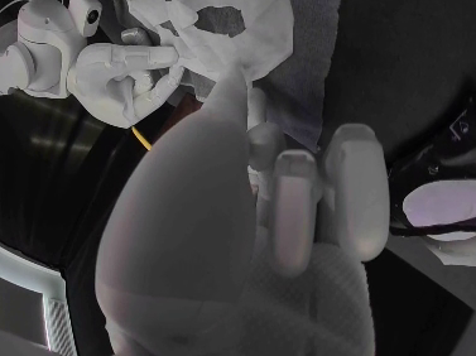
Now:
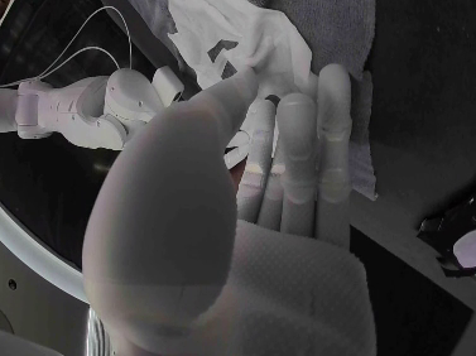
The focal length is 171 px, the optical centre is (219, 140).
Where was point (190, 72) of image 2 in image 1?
[123, 8]
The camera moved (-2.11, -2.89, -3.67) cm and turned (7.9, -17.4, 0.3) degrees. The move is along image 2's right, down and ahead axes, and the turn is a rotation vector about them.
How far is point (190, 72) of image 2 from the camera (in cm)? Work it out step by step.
Match in image 1: (123, 8)
Lens distortion: too large to triangulate
Depth ≈ 29.0 cm
